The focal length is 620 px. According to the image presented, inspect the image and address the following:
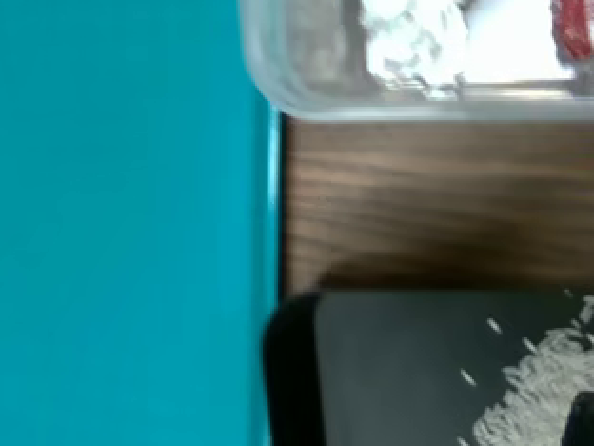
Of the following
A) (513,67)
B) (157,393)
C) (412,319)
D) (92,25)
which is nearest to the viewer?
(513,67)

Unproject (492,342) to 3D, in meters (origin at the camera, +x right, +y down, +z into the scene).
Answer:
(0.077, 0.047, 0.251)

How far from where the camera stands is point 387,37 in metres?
0.216

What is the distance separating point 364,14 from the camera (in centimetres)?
21.9

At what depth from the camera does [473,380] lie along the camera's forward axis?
10.06 inches

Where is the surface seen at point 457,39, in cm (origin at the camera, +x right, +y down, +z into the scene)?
(5.6, -6.4, 21.6)

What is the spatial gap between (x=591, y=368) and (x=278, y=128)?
0.153 metres

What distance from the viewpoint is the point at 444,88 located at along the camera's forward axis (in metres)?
0.230

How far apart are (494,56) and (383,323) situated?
0.375ft

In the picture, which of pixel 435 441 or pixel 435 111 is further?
pixel 435 441

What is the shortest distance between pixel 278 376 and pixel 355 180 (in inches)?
3.36

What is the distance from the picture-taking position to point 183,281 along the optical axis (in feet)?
0.948

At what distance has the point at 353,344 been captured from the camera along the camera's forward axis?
268 millimetres

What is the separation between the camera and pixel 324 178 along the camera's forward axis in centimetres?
26.3

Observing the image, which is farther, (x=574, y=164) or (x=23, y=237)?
(x=23, y=237)

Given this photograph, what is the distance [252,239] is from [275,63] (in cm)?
12.9

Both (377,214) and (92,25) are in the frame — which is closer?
(377,214)

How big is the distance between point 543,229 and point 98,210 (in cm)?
19.9

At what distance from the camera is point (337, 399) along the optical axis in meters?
0.274

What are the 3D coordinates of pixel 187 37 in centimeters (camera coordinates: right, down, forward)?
(-4.9, -8.3, 27.0)

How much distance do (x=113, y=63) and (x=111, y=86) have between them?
11 millimetres

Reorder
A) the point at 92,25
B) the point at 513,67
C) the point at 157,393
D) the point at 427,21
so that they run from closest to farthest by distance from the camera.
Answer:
1. the point at 427,21
2. the point at 513,67
3. the point at 92,25
4. the point at 157,393

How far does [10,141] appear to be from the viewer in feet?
1.003
